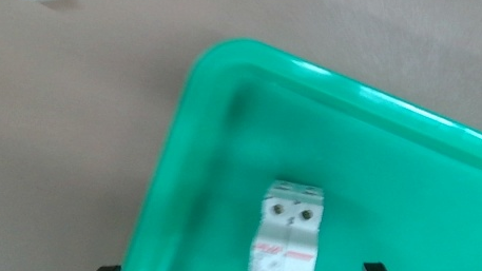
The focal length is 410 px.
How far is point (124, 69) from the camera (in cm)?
29.4
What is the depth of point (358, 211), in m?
0.285
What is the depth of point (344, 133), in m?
0.277
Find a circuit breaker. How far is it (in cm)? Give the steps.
Location: (284, 249)
Opposite edges: (251, 245), (316, 258)
Span in the image = √((316 − 251)² + (258 − 245)²) = 66 px
Actual span ≈ 3.7 cm
Distance from the camera = focal length × actual span / span in the image = 410 × 3.7 / 66 = 23.0 cm
